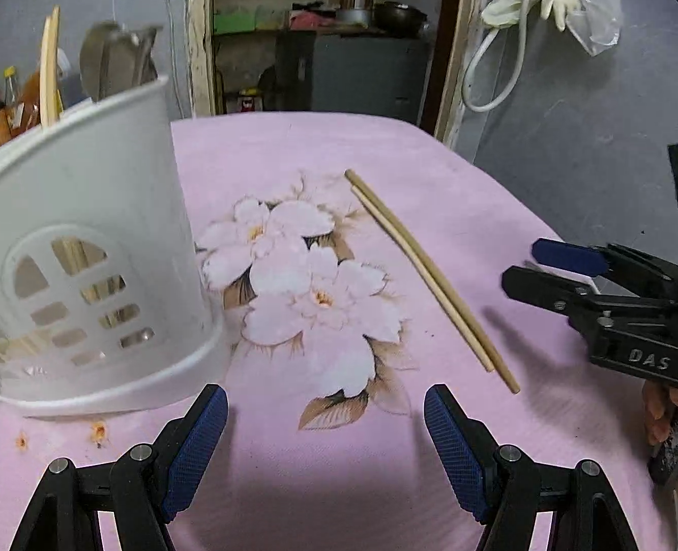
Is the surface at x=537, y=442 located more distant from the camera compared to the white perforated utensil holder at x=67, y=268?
yes
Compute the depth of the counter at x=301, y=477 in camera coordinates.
I'd say 10.9 cm.
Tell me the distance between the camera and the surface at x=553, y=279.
13.3 cm or so.
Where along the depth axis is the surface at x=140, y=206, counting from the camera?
The camera is 7.5 cm from the surface at x=140, y=206.
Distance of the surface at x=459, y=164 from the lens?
Approximately 34.3 cm.
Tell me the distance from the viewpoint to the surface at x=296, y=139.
33.5 cm.
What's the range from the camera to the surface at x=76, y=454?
I'd estimate 9.4 cm.
